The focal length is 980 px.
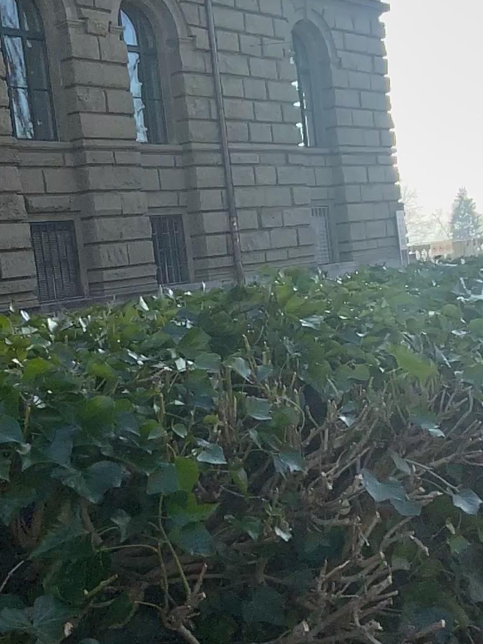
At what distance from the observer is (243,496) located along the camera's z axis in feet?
4.10

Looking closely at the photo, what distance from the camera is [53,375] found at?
1137mm

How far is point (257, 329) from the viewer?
1547 mm

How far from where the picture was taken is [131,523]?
1.07 meters

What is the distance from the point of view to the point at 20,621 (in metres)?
0.88

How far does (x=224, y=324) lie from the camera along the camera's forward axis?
155 centimetres

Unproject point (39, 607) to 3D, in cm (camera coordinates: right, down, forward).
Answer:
(-19, 26, 90)

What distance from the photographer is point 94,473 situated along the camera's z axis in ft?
3.36

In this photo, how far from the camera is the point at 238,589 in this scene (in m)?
1.43

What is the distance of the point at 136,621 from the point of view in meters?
1.27
